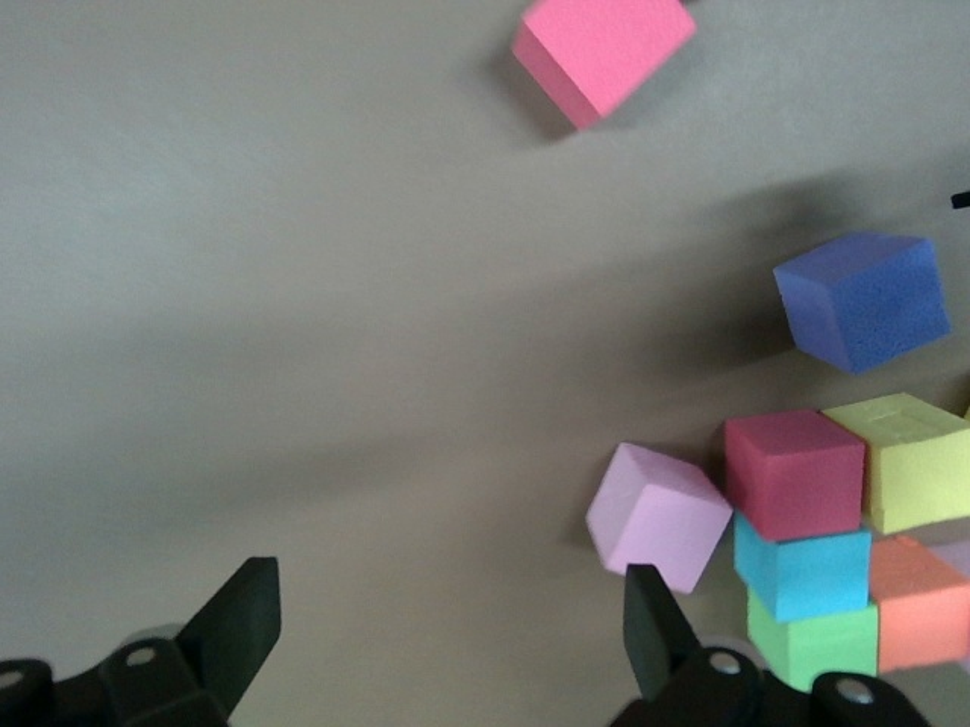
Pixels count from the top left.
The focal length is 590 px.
[request] Is the pink block at <658, 514> within a 100 mm straight-line reach from the fingertips of the gripper?
(a) No
(b) Yes
[reply] a
[request] Right or left: which way would the crimson foam cube at <796, 462> need to move to be horizontally centred in the frame?
(a) left
(b) right
[reply] a
